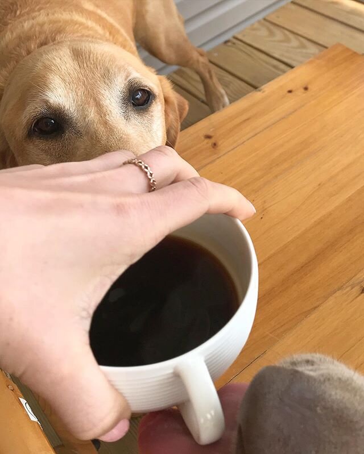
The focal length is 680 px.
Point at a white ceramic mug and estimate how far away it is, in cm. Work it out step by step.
Pixel: (209, 354)
Edge pixels: (172, 405), (242, 225)
Size in pixels = √((242 - 172)² + (405 - 225)²) = 193 px
Physical size ≈ 9.7 cm
Depth = focal length · physical size / size in pixels = 680 · 9.7 / 193 = 34.2 cm
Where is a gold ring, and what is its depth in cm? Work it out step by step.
Pixel: (144, 170)
Edge pixels: (132, 158), (156, 186)
Size in pixels = √((156 - 132)² + (186 - 158)²) = 37 px
Physical size ≈ 2.2 cm
Depth = focal length · physical size / size in pixels = 680 · 2.2 / 37 = 40.4 cm
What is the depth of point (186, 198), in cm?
37.2
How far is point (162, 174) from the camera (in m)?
0.400
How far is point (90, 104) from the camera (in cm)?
57.2
